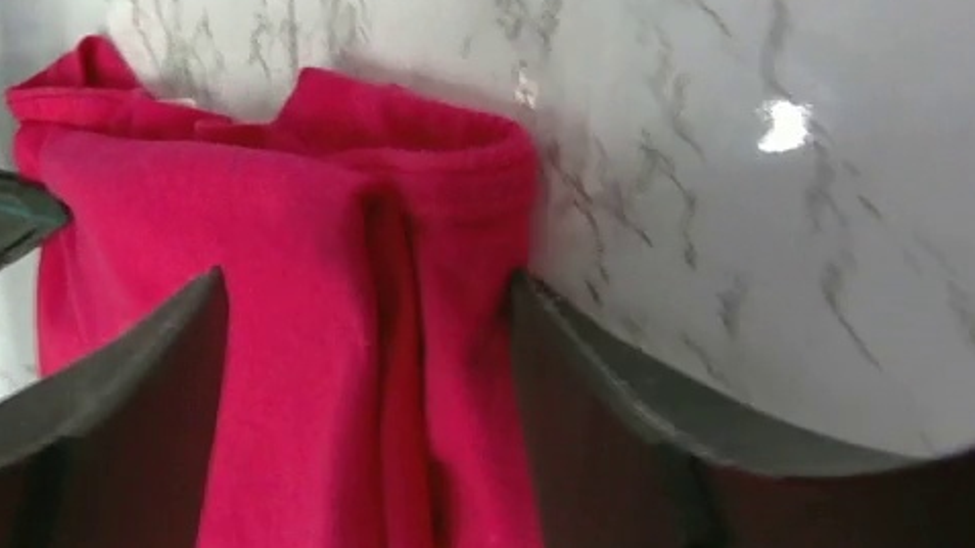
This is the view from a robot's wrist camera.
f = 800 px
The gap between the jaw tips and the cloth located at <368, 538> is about 5.7 cm.
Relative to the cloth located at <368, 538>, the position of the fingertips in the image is higher.
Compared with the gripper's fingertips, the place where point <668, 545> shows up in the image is lower.
